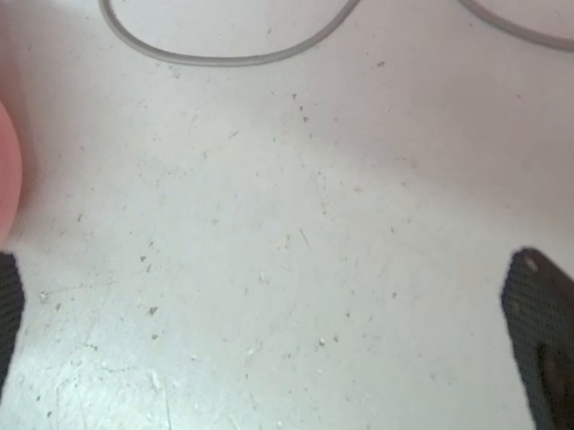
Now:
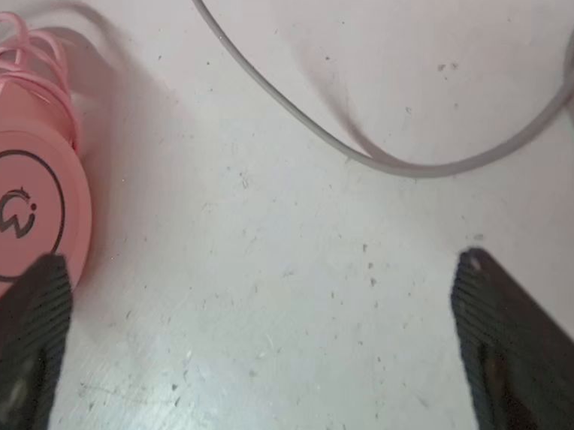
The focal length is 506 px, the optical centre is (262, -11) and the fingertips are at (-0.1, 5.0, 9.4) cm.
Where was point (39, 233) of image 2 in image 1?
out of view
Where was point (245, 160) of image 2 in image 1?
[173, 55]
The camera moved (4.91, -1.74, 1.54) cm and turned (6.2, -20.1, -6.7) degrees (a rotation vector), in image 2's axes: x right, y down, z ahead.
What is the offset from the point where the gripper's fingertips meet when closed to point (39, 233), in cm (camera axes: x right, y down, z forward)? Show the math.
In image 1: out of view, so can't triangulate
Depth by eye ≈ 23.3 cm
Right of the camera ≈ -10.2 cm
Down from the camera ≈ 10.5 cm
From the fingertips = (right, down, depth) − fingertips = (-10.2, 10.5, 23.3) − (-0.1, 5.0, 9.4) = (-10.1, 5.5, 13.9) cm
If I closed now, would that point be between the fingertips? no
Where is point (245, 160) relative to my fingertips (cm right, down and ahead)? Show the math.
In image 1: (173, 55)
Lens distortion: small
Corrected for the turn = (173, 55) rotated by (-6.2, 20.1, 6.7) degrees = (342, 111)
Disparity in x = 342 − 245 = 97 px
Pixels from centre = 342 − 262 = 80 px
Depth = (focal length × move right − pixels from centre × move ahead) / disparity = (506 × 4.91 − 80 × 1.54) / 97 = (2484.46 − 123.2) / 97 = 2361.26 / 97 = 24.3 cm
Right of the camera ≈ -0.8 cm
Down from the camera ≈ 7.7 cm
From the fingertips = (right, down, depth) − fingertips = (-0.8, 7.7, 24.3) − (-0.1, 5.0, 9.4) = (-0.7, 2.7, 14.9) cm
If I closed now, would that point be between the fingertips? no
